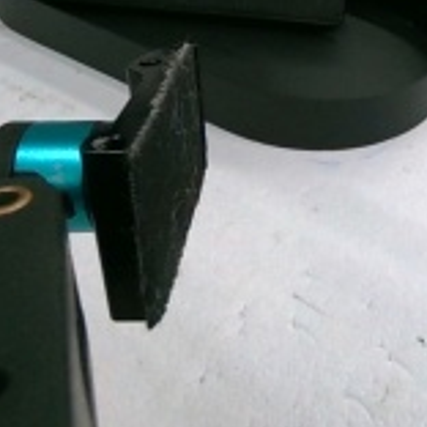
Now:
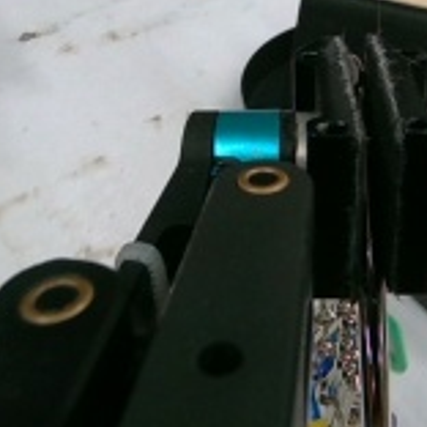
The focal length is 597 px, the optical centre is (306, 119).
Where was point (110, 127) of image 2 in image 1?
out of view
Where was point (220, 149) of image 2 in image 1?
moved
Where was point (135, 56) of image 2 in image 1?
out of view
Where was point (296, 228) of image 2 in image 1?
on the gripper
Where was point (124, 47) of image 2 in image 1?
out of view
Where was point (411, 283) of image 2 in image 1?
on the gripper
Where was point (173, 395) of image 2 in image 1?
on the gripper
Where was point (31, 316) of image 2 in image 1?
on the gripper
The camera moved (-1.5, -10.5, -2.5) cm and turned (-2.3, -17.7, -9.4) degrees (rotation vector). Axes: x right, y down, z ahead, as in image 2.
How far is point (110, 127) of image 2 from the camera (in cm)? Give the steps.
In image 1: out of view, so can't triangulate
Estimated depth ≈ 41.6 cm
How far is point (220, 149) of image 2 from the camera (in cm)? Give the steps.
In image 1: it moved, so can't triangulate
Estimated depth ≈ 9.2 cm
